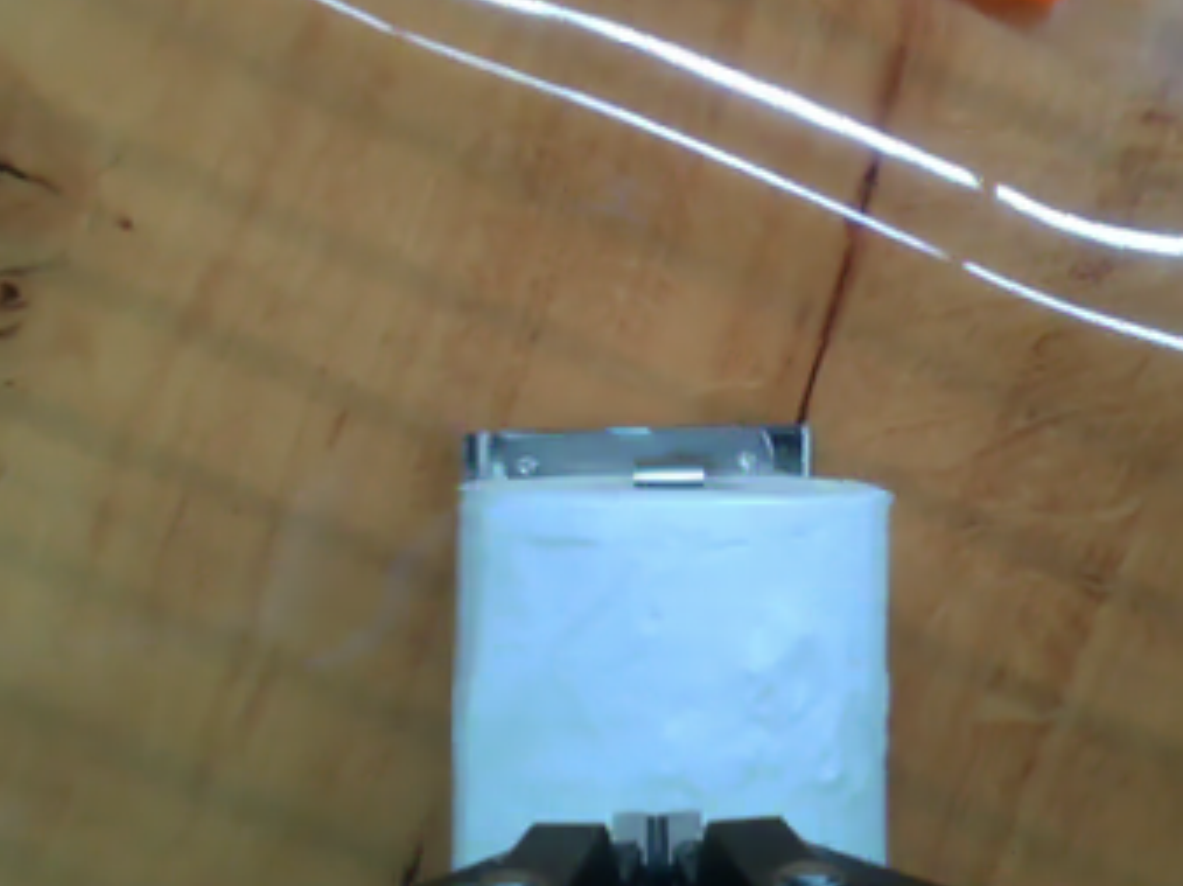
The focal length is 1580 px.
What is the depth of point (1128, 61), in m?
0.479
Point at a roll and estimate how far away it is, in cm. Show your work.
Pixel: (670, 611)
Edge pixels: (456, 670), (887, 670)
Span in the image = 887 - 456 = 431 px
Actual span ≈ 10.1 cm
Depth = focal length * actual span / span in the image = 1580 * 10.1 / 431 = 37.0 cm
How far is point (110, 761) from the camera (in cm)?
46.0
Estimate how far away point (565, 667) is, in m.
0.354
